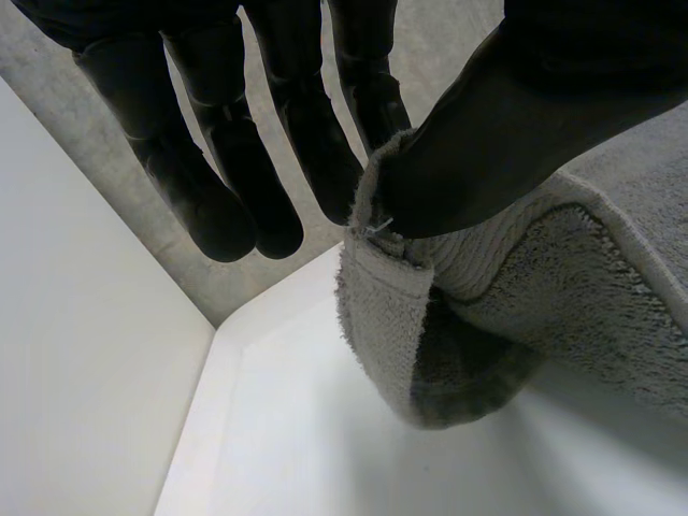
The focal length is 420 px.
depth of the spot at (357,464)
Report lengths in millimeters.
Answer:
269 mm
I want to know how far the spot at (302,443) is from the camera. Report lengths in millimeters.
Answer:
319 mm
Please verify whether the lens is less than 400 mm from the spot at (298,176).
Answer:
no
what is distance between the spot at (357,464) and the spot at (304,263)
Report lengths in millimeters.
Answer:
407 mm
